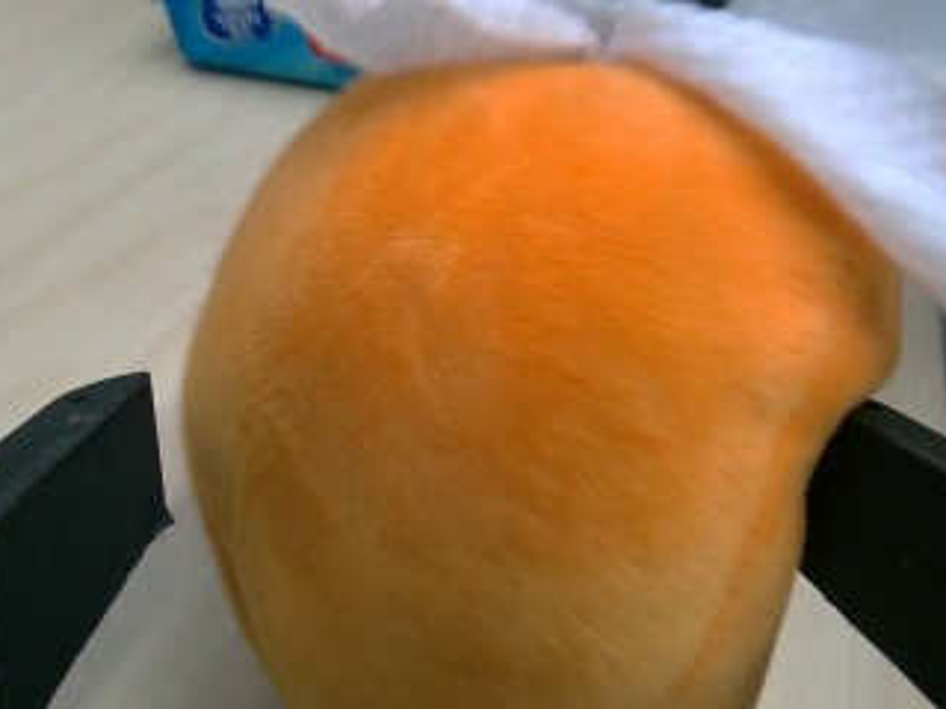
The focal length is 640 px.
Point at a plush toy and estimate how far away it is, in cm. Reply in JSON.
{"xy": [548, 332], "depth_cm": 5.9}
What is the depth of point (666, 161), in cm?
6.2
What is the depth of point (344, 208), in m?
0.069
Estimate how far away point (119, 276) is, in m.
0.208
